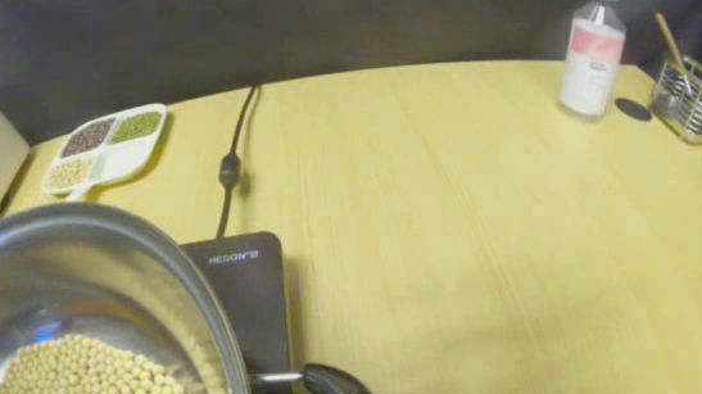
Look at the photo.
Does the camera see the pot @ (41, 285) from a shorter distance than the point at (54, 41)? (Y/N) Y
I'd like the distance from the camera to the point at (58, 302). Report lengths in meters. 0.192 meters
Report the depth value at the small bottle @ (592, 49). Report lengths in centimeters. 36.6 centimeters
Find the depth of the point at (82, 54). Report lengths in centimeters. 40.3 centimeters
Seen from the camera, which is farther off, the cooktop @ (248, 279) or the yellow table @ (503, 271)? the yellow table
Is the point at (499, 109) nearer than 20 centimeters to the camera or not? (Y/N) N
